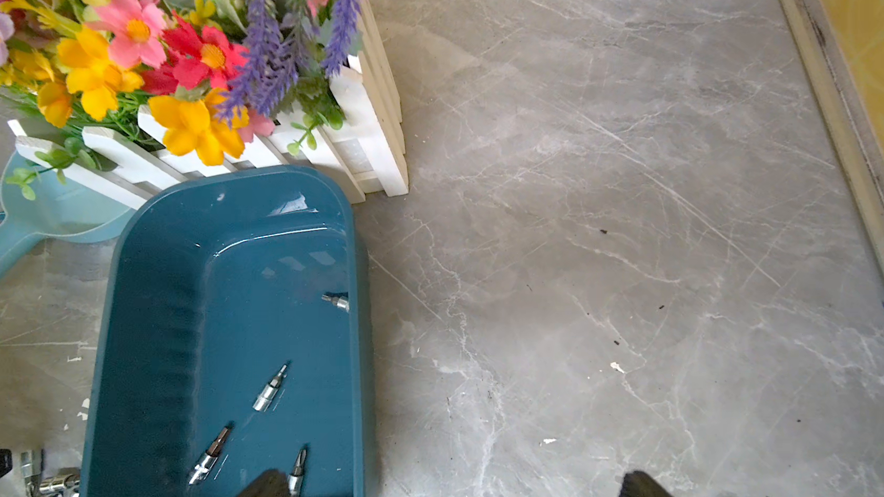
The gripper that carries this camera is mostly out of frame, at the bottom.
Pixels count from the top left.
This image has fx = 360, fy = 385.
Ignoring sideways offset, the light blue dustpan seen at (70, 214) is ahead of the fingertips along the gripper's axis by 25.2 centimetres.
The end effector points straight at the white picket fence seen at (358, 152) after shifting 6.6 centimetres to the left and 5.5 centimetres up.
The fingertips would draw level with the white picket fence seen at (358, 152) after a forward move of 20.0 centimetres.
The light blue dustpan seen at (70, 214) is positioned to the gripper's left.
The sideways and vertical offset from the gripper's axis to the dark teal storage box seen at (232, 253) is 18.4 centimetres to the left and 2.2 centimetres down.
